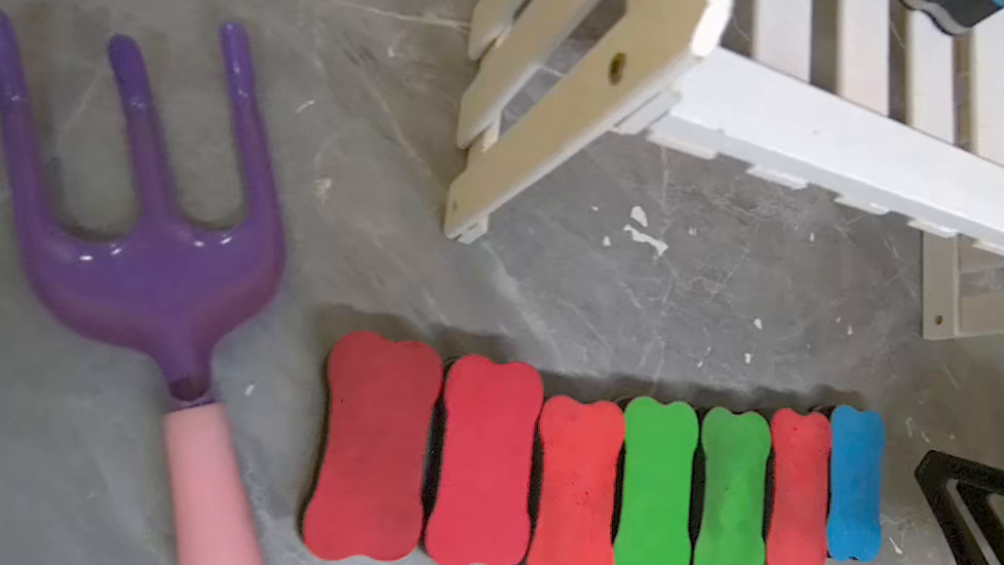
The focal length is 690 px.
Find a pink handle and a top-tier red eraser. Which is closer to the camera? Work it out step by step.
Pink handle: at (222, 564), depth ≈ 21.0 cm
Top-tier red eraser: at (571, 560), depth ≈ 26.2 cm
Compare the depths: 21.0 < 26.2
Closer: pink handle
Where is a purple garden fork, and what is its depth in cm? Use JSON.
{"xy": [153, 291], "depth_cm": 21.7}
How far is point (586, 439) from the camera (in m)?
0.272
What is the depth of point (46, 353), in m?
0.210
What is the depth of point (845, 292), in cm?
37.9
